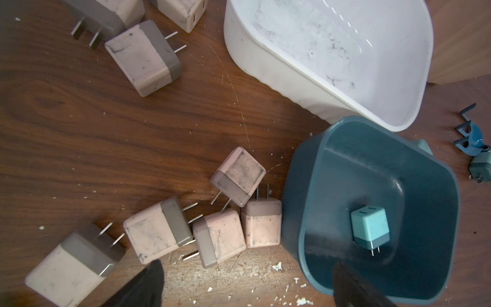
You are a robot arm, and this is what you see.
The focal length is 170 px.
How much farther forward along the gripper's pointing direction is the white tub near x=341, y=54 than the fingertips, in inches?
8.7 in.

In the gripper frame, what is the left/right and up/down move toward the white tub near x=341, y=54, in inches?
Right: 5.4 in; up: 4.2 in.

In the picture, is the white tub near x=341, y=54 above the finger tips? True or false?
True.

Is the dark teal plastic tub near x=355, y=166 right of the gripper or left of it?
Right.

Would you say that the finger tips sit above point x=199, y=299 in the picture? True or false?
True.

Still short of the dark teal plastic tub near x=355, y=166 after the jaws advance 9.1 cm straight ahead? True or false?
True.

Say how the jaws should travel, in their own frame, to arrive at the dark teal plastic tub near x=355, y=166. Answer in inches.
Right: 6.3 in; down: 1.2 in; forward: 6.3 in.

